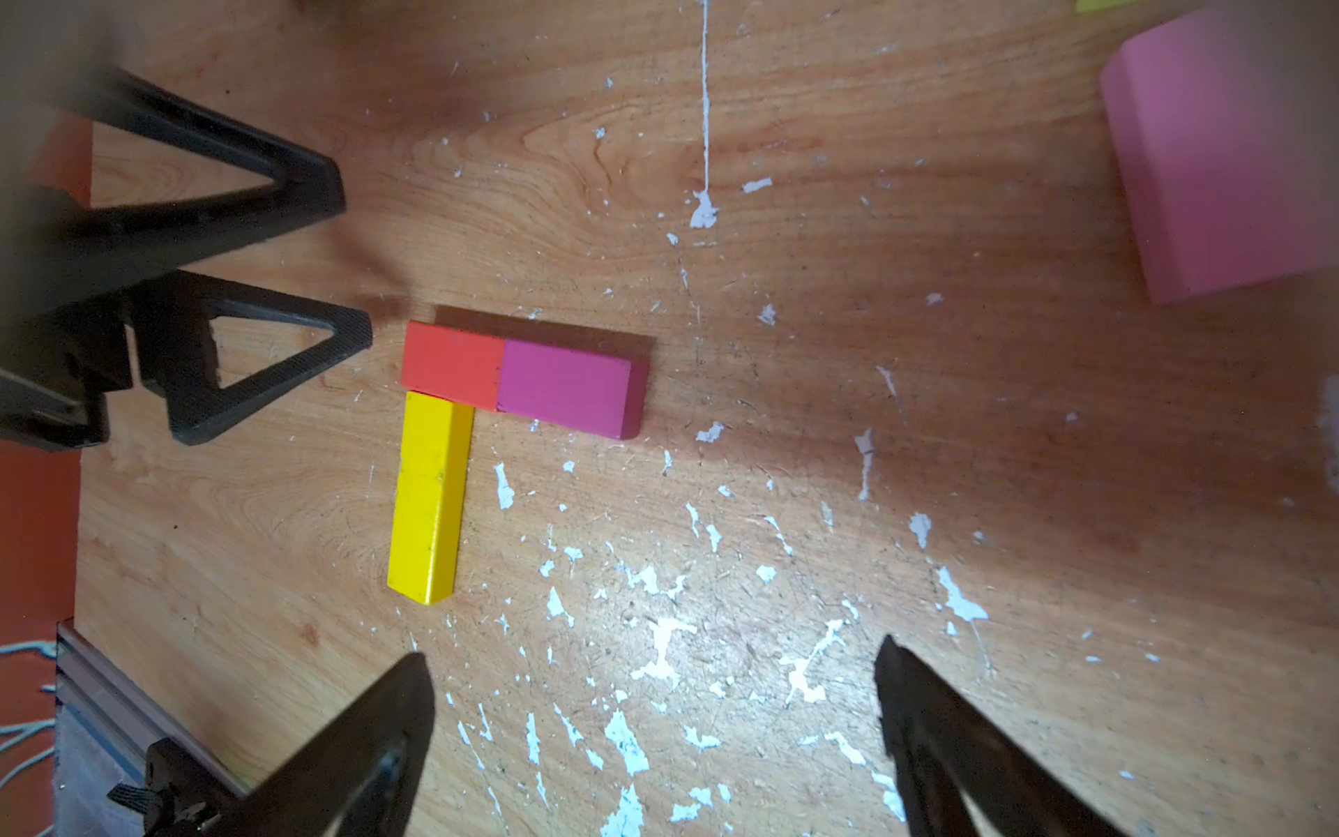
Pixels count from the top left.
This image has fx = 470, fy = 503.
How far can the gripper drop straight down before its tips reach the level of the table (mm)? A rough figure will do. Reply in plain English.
I'd estimate 83 mm.
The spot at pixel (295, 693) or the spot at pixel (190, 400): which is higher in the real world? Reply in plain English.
It's the spot at pixel (190, 400).
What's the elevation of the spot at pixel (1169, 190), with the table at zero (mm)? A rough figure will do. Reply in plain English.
It's 17 mm up.
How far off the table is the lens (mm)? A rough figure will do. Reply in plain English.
The camera is at 170 mm.
